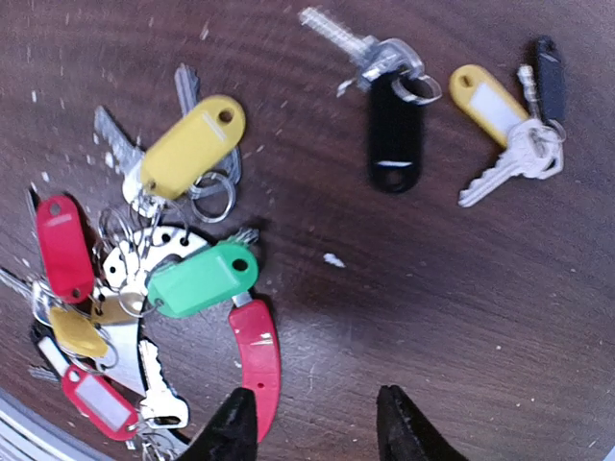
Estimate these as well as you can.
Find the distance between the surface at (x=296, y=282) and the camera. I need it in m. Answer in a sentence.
The estimated depth of the surface at (x=296, y=282) from the camera is 0.132 metres.
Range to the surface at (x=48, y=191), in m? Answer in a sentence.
The camera sees the surface at (x=48, y=191) at a depth of 0.119 metres.
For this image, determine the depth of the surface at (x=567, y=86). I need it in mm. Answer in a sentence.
From the viewpoint of this photo, the surface at (x=567, y=86) is 122 millimetres away.
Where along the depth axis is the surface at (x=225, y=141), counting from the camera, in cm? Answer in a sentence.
The surface at (x=225, y=141) is at a depth of 11.7 centimetres.
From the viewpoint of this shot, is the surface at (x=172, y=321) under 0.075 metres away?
nope
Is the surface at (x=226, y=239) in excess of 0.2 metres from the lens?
nope
